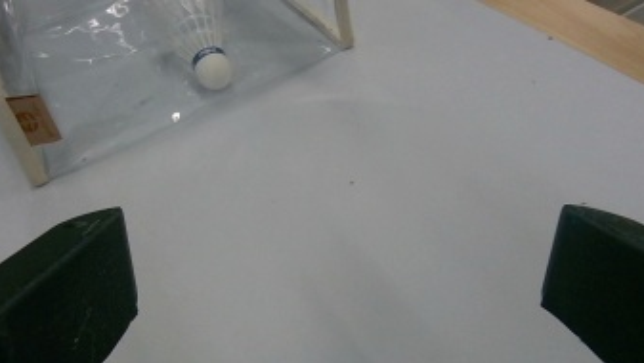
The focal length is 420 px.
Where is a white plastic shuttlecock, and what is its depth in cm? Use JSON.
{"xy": [192, 23], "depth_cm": 35.1}
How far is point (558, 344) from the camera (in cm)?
18.7
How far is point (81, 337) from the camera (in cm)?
7.1
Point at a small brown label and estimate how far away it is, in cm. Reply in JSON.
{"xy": [29, 109], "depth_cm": 23.5}
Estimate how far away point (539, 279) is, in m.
0.205
